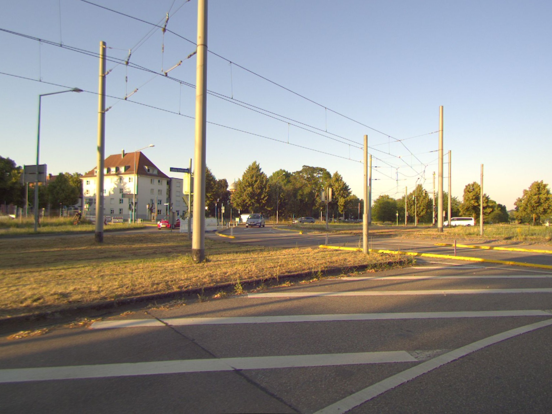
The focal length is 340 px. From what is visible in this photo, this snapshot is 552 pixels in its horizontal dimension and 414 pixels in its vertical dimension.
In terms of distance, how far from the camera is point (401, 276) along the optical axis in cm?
740

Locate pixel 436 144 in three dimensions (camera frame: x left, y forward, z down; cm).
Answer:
(-1125, 2439, -423)

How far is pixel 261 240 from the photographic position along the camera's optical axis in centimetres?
1547

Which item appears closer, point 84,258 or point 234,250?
point 84,258

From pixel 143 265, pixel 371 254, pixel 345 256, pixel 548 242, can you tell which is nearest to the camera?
pixel 143 265

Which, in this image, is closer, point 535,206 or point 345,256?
point 345,256

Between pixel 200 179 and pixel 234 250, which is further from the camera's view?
pixel 234 250

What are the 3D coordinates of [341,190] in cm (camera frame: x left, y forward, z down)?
(-1455, 7700, -359)

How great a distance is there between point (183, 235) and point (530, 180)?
246 feet

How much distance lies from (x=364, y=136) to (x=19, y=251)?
1151 centimetres

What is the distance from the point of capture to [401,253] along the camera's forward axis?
9984 mm

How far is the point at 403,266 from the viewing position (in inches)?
340

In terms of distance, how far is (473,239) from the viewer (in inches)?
671

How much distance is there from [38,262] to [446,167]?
41190 mm

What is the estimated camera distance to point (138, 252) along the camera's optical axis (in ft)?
35.8

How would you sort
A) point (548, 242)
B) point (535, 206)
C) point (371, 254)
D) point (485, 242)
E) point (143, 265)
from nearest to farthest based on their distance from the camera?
point (143, 265), point (371, 254), point (485, 242), point (548, 242), point (535, 206)

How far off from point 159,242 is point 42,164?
15.3 metres

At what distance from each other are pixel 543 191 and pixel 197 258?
3172 inches

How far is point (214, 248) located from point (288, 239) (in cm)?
523

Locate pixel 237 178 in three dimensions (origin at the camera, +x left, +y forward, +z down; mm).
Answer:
(7995, 69174, -5685)

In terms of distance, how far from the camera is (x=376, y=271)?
795cm

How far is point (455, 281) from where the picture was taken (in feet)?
23.0

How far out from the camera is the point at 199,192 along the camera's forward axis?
28.9 feet
